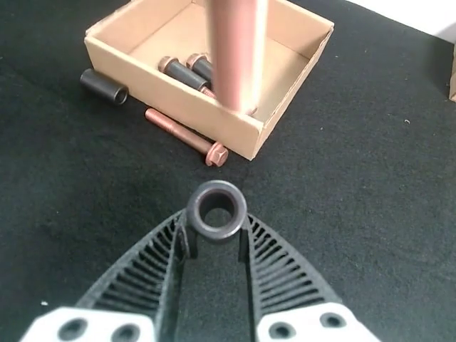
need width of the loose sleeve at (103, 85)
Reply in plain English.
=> Approximately 1.6cm.
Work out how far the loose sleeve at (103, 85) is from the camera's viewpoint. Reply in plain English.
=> That's 25.5cm.
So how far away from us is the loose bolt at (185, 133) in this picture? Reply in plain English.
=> The camera is 24.9cm from the loose bolt at (185, 133).
